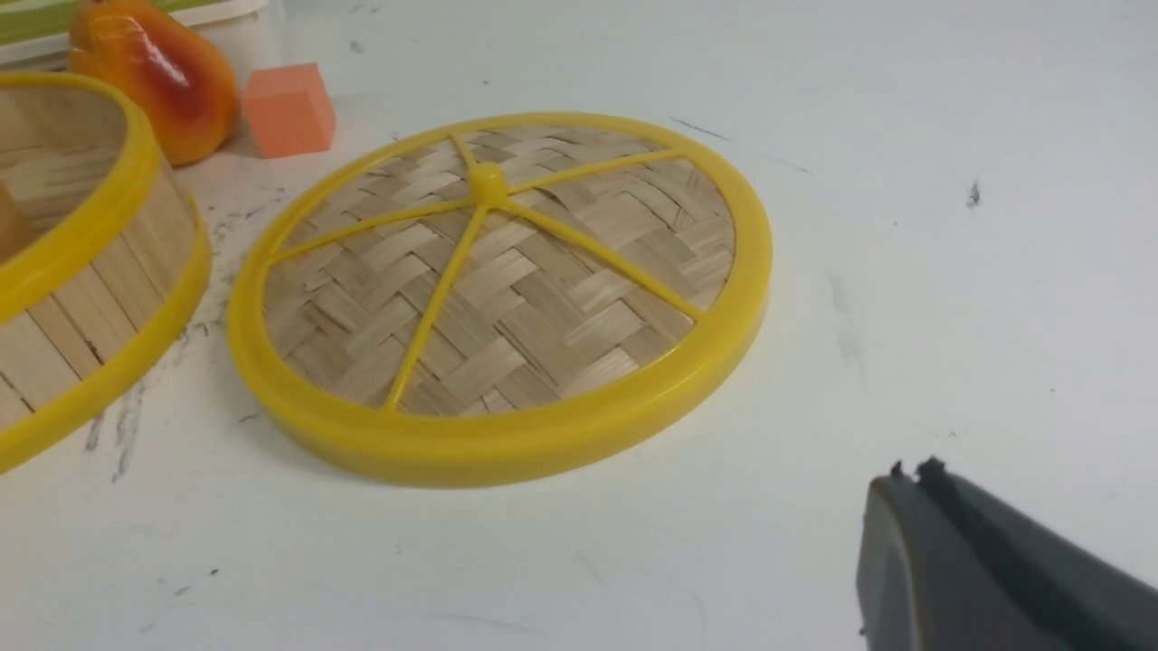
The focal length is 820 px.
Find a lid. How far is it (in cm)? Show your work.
Pixel: (496, 310)
Opposite edges: (234, 353), (770, 246)
Span in pixels = √((770 − 234)² + (353 − 246)²) = 547 px
Actual span ≈ 20.8 cm
Distance = focal length × actual span ÷ span in pixels = 820 × 20.8 ÷ 547 = 31.2 cm
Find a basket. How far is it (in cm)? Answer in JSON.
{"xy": [102, 233], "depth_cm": 30.9}
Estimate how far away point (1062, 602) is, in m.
0.087
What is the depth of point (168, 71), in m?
0.406
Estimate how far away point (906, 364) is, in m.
0.288
